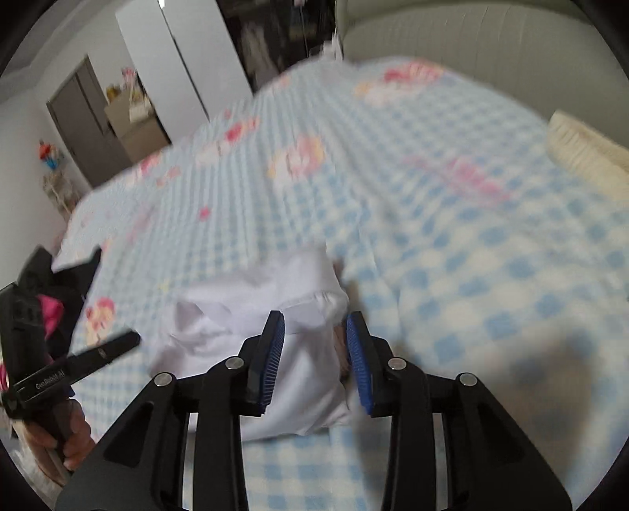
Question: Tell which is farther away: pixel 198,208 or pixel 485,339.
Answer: Pixel 198,208.

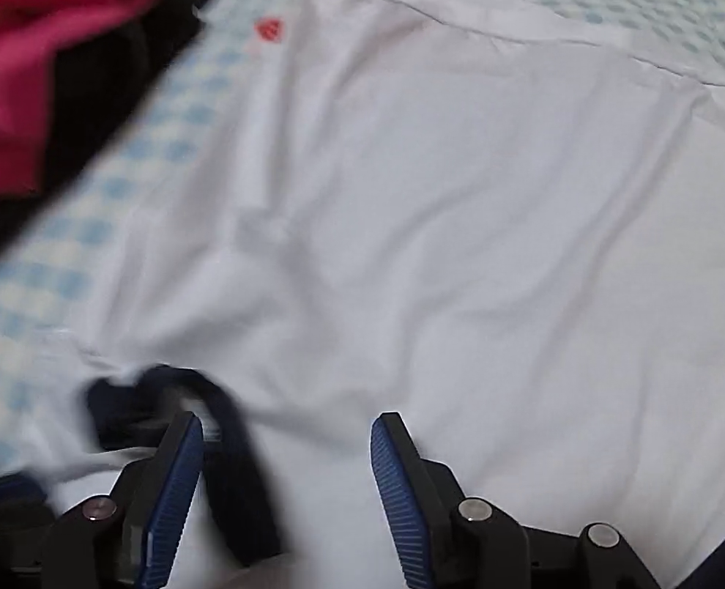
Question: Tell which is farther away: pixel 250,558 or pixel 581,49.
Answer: Pixel 581,49.

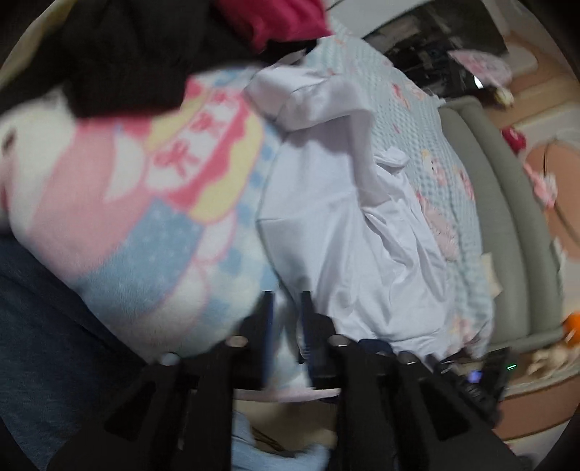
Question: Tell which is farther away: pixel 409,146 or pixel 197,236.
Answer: Pixel 409,146.

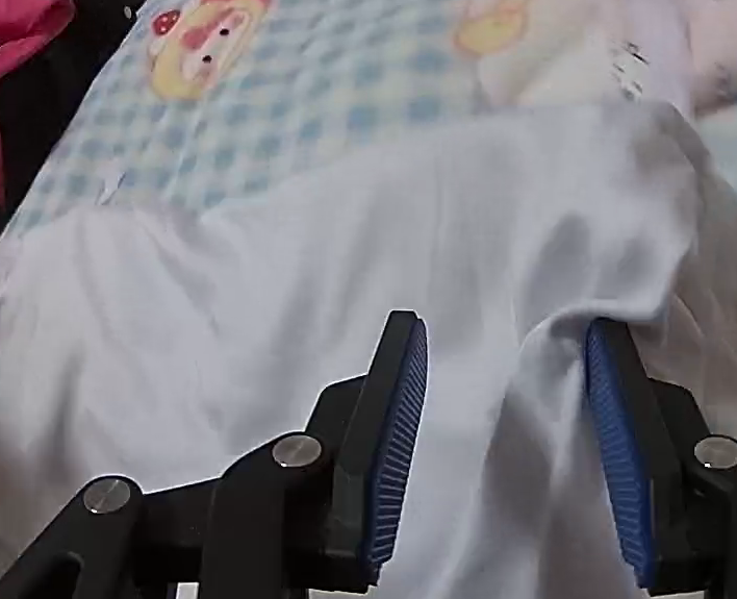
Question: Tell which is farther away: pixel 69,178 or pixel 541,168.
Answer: Pixel 69,178.

